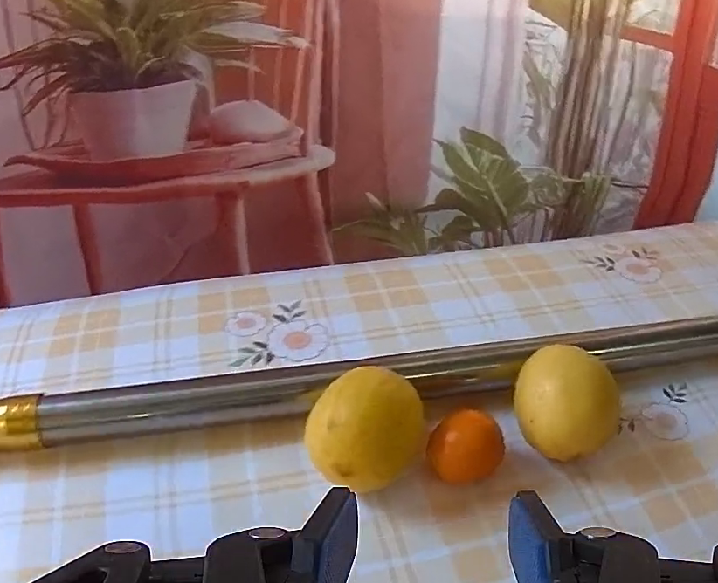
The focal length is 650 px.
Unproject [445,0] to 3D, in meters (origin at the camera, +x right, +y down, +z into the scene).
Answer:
(0.083, -0.305, 0.631)

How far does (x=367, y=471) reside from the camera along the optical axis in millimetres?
289

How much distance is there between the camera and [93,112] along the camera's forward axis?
0.649 metres

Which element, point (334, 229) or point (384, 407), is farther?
point (334, 229)

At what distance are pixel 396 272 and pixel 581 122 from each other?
38.6 cm

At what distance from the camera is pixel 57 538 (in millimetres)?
284

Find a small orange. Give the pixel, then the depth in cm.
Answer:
(466, 447), 30.3 cm

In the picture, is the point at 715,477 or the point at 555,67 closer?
the point at 715,477

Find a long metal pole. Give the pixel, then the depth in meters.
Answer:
(285,394), 0.338 meters

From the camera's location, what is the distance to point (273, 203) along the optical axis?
0.748 m

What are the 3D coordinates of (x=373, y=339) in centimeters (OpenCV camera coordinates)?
(0.9, 3.0, 40.9)

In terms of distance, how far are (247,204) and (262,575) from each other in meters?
0.678

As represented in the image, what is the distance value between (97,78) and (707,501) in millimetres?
659

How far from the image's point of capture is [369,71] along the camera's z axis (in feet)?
2.216

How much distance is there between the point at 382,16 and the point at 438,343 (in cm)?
39.7

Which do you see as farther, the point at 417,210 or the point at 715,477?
the point at 417,210

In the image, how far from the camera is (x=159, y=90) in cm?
64.9

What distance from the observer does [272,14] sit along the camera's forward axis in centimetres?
62.0

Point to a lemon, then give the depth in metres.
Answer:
[365,428], 0.288 metres

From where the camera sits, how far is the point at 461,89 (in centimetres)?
69.6
